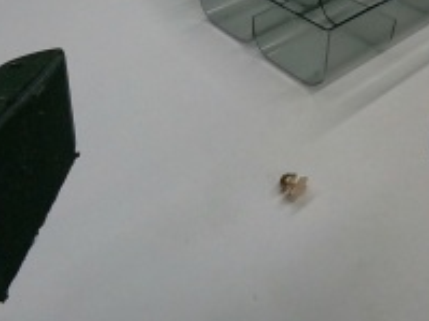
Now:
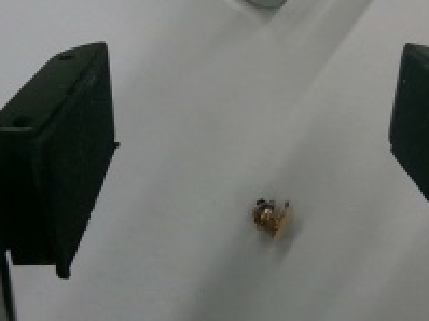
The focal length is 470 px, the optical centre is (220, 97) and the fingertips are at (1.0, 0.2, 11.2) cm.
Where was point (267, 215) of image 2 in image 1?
[290, 180]
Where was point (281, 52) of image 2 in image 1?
[316, 110]
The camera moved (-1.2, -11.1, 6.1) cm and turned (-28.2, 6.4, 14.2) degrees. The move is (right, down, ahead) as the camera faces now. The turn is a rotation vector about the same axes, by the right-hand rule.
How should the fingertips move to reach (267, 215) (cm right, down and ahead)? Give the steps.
In image 1: (290, 180)
Lens distortion: small
Corrected for the turn = (290, 180) rotated by (28.2, -6.4, -14.2) degrees = (227, -69)
Parallax in y = -69 − 215 = -284 px
Pixels from centre = -69 − 97 = -166 px
Depth = (focal length × move down − pixels from centre × move ahead) ÷ parallax = (470 × (-11.1) − (-166) × 6.1) ÷ (-284) = (-5217 − (-1012.6)) ÷ (-284) = -4204.4 ÷ (-284) = 14.8 cm
Right of the camera = (x − centre x) × depth ÷ focal length = (267 − 220) × 14.8 ÷ 470 = 1.5 cm
Down from the camera = (y − centre y) × depth ÷ focal length = (215 − 97) × 14.8 ÷ 470 = 3.7 cm
Offset = (right, down, depth) − fingertips = (1.5, 3.7, 14.8) − (1.0, 0.2, 11.2) = (0.5, 3.5, 3.6) cm
Between the fingers? no
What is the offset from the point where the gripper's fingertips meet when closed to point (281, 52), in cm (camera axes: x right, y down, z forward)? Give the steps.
In image 1: (316, 110)
Lens distortion: small
Corrected for the turn = (316, 110) rotated by (28.2, -6.4, -14.2) degrees = (240, -156)
Parallax in y = -156 − 52 = -208 px
Pixels from centre = -156 − 97 = -253 px
Depth = (focal length × move down − pixels from centre × move ahead) ÷ parallax = (470 × (-11.1) − (-253) × 6.1) ÷ (-208) = (-5217 − (-1543.3)) ÷ (-208) = -3673.7 ÷ (-208) = 17.7 cm
Right of the camera = (x − centre x) × depth ÷ focal length = (281 − 220) × 17.7 ÷ 470 = 2.3 cm
Down from the camera = (y − centre y) × depth ÷ focal length = (52 − 97) × 17.7 ÷ 470 = -1.7 cm
Offset = (right, down, depth) − fingertips = (2.3, -1.7, 17.7) − (1.0, 0.2, 11.2) = (1.3, -1.9, 6.5) cm
Between the fingers? no
